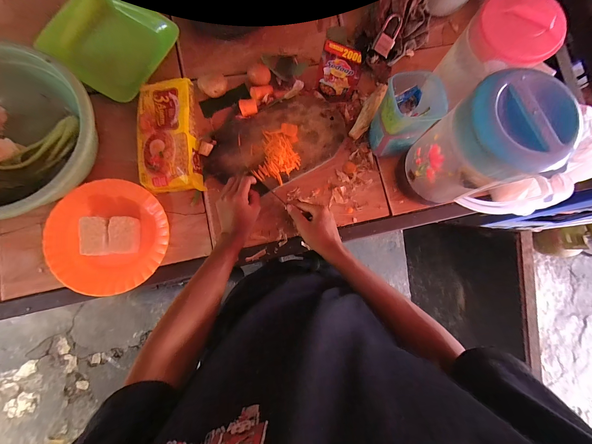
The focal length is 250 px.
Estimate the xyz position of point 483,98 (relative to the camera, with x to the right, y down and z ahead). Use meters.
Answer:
(0.252, -0.166, 0.335)

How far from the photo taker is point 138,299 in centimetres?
89.6

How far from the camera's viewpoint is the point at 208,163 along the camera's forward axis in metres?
0.535

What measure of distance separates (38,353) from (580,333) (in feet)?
10.433

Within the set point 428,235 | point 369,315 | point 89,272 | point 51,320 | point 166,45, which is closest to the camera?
point 369,315

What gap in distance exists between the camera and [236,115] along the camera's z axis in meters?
0.557

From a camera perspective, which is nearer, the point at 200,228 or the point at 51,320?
the point at 200,228

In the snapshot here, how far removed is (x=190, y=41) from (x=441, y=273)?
1.098 m

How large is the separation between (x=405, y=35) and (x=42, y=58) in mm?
741

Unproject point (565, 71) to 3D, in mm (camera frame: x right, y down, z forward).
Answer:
(588, -328, 542)

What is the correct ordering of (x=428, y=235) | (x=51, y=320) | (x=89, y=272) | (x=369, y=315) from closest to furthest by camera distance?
(x=369, y=315)
(x=89, y=272)
(x=428, y=235)
(x=51, y=320)

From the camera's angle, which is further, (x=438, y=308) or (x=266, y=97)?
(x=438, y=308)

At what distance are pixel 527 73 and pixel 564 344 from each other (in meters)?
2.168

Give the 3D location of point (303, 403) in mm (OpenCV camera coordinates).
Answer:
(7, 169, 232)

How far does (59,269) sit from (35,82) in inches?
15.13

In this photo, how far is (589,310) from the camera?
167.1cm

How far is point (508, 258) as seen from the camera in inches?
26.61

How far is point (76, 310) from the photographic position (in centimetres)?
125.4

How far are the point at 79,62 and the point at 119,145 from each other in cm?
18.3

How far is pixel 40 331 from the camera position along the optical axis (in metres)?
1.233

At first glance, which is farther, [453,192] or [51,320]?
[51,320]

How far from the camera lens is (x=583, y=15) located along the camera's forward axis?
19.33 inches

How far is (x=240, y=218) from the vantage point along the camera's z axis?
1.568ft
